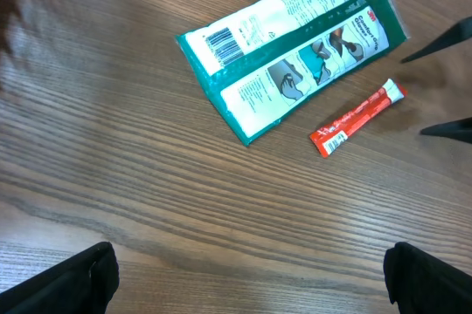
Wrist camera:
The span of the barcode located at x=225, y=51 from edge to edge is 3 cm.
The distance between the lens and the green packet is 33 cm.
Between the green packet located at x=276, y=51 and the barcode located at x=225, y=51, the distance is 6 cm.
